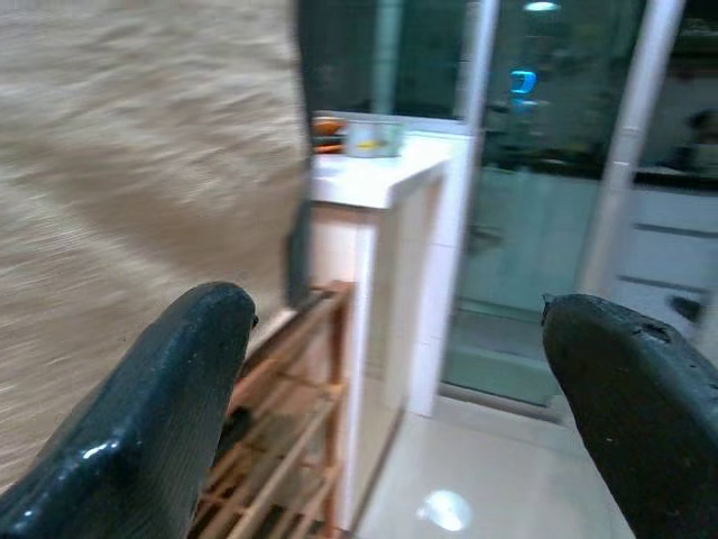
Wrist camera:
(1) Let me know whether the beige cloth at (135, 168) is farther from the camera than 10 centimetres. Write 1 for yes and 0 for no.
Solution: 1
